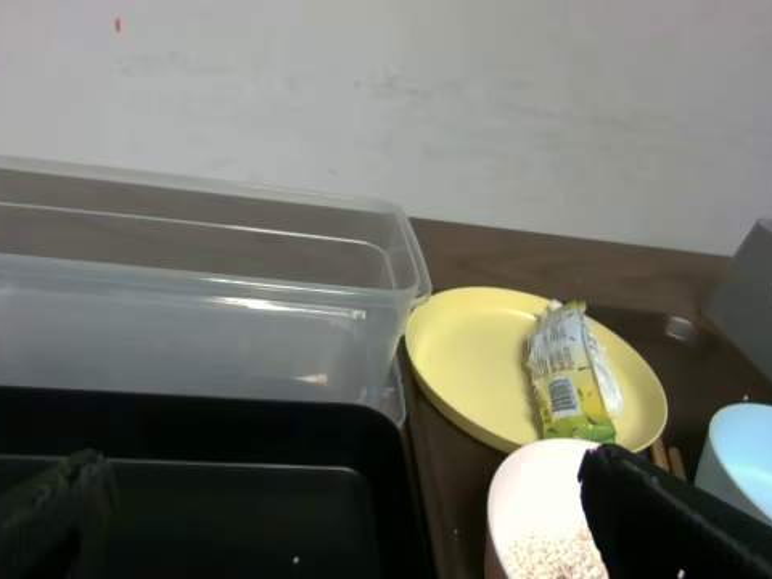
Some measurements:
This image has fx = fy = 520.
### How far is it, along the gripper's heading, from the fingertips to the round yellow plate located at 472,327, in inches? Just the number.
11.9

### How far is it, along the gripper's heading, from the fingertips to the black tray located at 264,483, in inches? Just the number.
5.3

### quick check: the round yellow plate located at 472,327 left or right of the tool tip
right

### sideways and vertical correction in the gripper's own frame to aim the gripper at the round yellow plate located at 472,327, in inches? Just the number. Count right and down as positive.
[4.1, 5.6]

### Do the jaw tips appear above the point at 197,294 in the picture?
No.

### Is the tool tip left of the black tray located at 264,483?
No.

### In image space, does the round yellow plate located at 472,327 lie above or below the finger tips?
Above.

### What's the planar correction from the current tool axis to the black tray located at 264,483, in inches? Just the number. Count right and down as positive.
[-1.7, 5.7]

